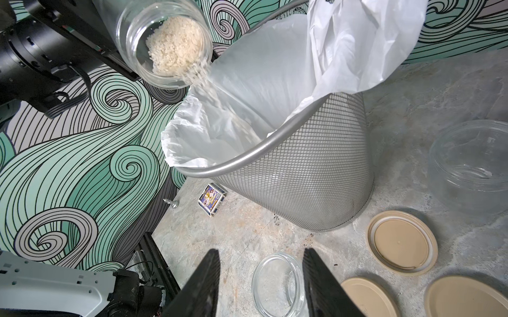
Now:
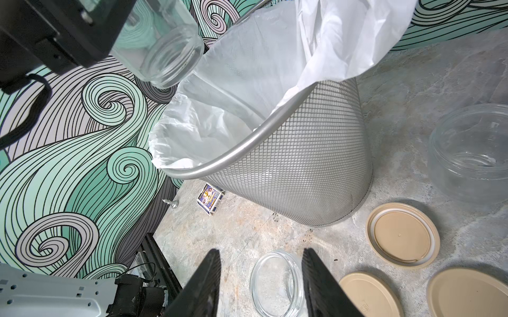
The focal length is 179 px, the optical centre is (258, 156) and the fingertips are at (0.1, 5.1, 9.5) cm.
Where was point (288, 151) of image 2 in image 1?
[298, 155]
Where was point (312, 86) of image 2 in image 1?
[326, 97]
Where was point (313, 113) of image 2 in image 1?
[324, 121]
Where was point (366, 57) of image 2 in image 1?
[376, 73]
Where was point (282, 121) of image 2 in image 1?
[296, 127]
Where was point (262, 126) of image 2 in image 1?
[278, 131]
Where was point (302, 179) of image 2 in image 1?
[308, 183]
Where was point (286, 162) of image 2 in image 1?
[296, 166]
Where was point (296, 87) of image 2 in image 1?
[311, 96]
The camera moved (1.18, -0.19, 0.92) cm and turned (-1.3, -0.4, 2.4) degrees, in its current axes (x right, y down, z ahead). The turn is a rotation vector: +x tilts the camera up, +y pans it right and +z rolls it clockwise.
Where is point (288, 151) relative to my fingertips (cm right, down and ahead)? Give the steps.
Match in image 1: (298, 155)
Lens distortion: small
With the camera's turn undone = (298, 155) rotated by (1.3, 0.4, -2.4) degrees = (299, 149)
Shift in x = 299 - 288 = 11 px
Pixels from centre = 299 - 258 = 41 px
Depth = (focal length * move right - pixels from centre * move ahead) / shift = (179 * 1.18 - 41 * 0.92) / 11 = (211.22 - 37.72) / 11 = 173.5 / 11 = 15.8 cm
Right of the camera = (x - centre x) * depth / focal length = (288 - 258) * 15.8 / 179 = 2.6 cm
Down from the camera = (y - centre y) * depth / focal length = (151 - 156) * 15.8 / 179 = -0.4 cm
Offset = (right, down, depth) - fingertips = (2.6, -0.4, 15.8) - (0.1, 5.1, 9.5) = (2.5, -5.5, 6.3) cm
Between the fingers? no
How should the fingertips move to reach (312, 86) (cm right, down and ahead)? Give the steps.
Match in image 1: (326, 97)
Lens distortion: small
With the camera's turn undone = (326, 97) rotated by (1.3, 0.4, -2.4) degrees = (325, 89)
Shift in x = 325 - 312 = 13 px
Pixels from centre = 325 - 258 = 67 px
Depth = (focal length * move right - pixels from centre * move ahead) / shift = (179 * 1.18 - 67 * 0.92) / 13 = (211.22 - 61.64) / 13 = 149.58 / 13 = 11.5 cm
Right of the camera: about 3.5 cm
Down from the camera: about -4.2 cm
Offset = (right, down, depth) - fingertips = (3.5, -4.2, 11.5) - (0.1, 5.1, 9.5) = (3.4, -9.3, 2.0) cm
Between the fingers? no
